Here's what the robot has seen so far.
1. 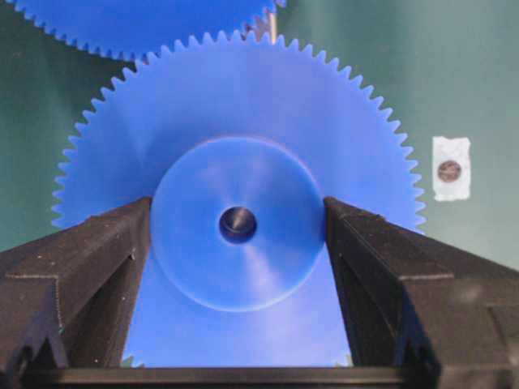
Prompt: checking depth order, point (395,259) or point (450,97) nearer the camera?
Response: point (395,259)

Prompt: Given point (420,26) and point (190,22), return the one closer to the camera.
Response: point (190,22)

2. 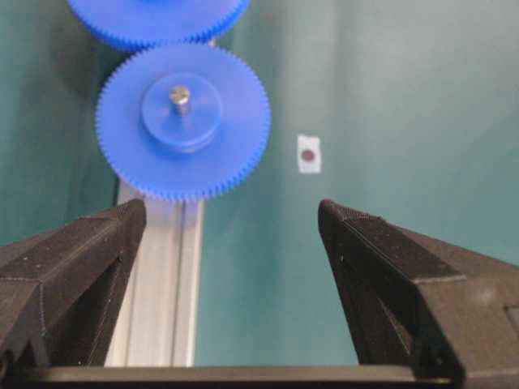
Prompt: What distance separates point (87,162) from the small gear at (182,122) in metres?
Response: approx. 0.10 m

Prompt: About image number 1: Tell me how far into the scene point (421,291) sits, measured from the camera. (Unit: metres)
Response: approx. 0.09 m

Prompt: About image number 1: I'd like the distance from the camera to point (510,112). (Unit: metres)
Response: approx. 0.24 m

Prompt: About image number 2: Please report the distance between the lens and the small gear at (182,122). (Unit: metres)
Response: approx. 0.35 m

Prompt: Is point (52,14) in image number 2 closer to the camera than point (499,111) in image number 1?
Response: no

